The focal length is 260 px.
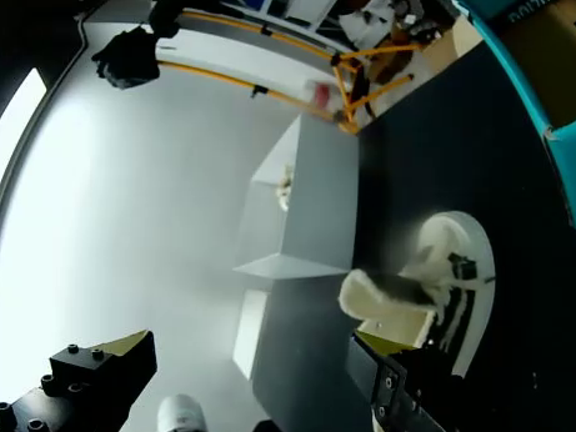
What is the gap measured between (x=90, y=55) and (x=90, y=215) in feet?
4.886

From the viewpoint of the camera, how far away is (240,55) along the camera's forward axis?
1.879 meters

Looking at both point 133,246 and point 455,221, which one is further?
point 133,246

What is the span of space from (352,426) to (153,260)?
4.778ft

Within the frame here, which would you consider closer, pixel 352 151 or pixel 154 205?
pixel 352 151

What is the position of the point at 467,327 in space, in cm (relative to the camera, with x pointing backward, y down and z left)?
(-18.8, 9.6, -17.2)

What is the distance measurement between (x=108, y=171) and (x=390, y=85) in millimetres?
1954

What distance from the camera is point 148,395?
3.947ft

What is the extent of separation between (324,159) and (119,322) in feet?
4.934

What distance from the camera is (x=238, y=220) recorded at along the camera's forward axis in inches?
66.77

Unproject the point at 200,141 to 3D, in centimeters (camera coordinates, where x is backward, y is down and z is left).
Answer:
(-171.5, -52.7, 59.0)

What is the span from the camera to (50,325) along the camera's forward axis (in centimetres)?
103.7

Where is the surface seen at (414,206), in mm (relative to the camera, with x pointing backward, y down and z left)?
(-354, -17, -184)

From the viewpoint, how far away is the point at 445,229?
230 millimetres

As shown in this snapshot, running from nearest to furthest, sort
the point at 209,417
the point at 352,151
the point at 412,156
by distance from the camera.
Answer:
the point at 412,156 → the point at 352,151 → the point at 209,417

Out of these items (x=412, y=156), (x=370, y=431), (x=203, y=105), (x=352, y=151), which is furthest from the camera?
(x=203, y=105)

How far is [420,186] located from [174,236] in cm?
146.7

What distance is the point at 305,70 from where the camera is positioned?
6.539 ft

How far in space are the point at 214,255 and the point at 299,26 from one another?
1.919 metres

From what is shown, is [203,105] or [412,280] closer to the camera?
[412,280]

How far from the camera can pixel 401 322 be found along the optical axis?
0.225 metres

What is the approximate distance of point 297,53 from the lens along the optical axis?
1922 millimetres

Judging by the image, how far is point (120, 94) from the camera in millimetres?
1542
